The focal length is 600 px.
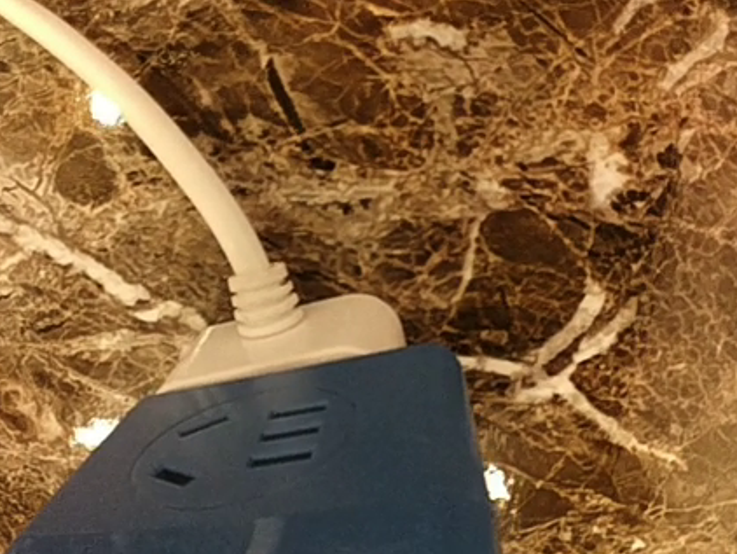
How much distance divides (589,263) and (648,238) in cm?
1.5

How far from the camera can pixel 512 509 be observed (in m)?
0.140

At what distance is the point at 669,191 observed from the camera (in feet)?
0.388

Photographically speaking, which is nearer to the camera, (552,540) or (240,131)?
(240,131)

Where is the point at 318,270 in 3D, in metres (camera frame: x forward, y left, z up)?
(0.127, 0.011, 0.001)

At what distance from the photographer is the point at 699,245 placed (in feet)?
0.395

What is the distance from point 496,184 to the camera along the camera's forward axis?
12.1cm

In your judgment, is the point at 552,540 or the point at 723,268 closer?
the point at 723,268

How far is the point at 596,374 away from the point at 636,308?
0.018 metres

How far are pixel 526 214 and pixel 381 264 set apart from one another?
32 millimetres

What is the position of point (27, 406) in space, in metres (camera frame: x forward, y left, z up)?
(0.141, 0.092, -0.033)

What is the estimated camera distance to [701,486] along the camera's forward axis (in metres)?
0.136

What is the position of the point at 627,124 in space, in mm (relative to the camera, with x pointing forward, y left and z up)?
(116, -54, 33)

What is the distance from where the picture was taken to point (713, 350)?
0.414 feet

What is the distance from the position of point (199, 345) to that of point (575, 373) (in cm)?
8.3

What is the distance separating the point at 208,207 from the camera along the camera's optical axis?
4.48 inches

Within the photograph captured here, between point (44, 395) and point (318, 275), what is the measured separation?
82mm

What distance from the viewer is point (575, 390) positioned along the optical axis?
0.429 ft

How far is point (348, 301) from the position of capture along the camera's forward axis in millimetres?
124

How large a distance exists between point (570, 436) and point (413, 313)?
4.9 cm
